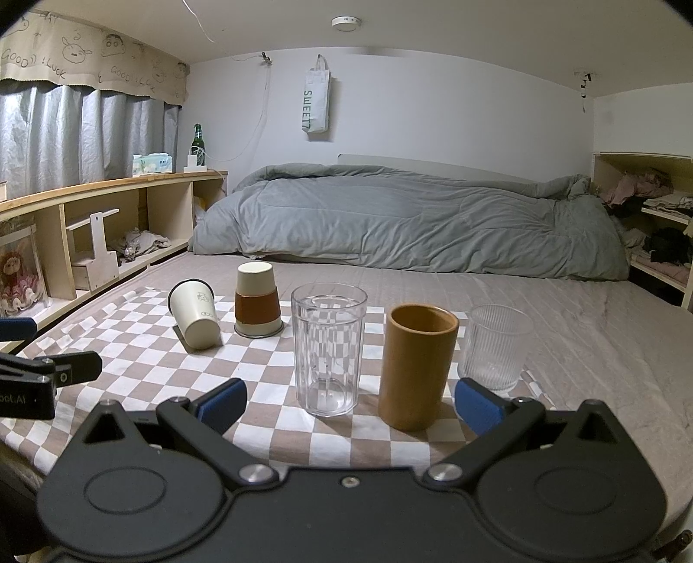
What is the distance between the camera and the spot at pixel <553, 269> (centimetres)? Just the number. 109.8
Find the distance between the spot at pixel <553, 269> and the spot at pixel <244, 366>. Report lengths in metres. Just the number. 1.178
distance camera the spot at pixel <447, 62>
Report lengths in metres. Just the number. 1.190
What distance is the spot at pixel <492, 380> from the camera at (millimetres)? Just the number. 299
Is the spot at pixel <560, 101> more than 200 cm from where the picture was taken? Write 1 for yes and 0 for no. 0
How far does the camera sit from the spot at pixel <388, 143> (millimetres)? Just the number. 1374
